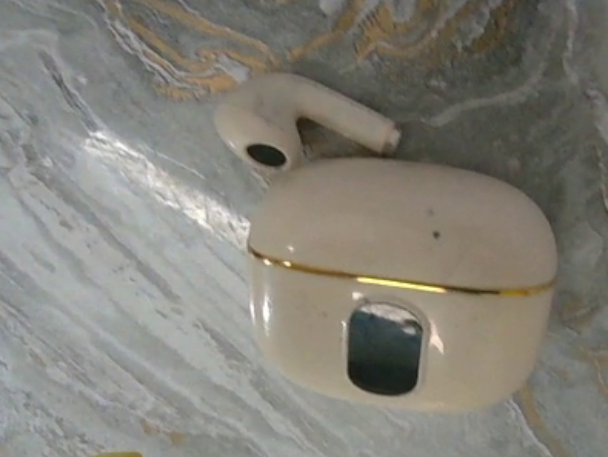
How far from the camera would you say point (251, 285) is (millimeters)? 109 millimeters.
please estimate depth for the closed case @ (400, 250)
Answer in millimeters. 92 millimeters.
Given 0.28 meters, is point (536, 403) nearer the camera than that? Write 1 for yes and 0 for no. 1
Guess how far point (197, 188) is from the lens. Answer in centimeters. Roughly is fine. 13 centimeters.
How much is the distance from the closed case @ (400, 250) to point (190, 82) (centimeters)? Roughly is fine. 5 centimeters.
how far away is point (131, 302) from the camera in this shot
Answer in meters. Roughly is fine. 0.14 meters.
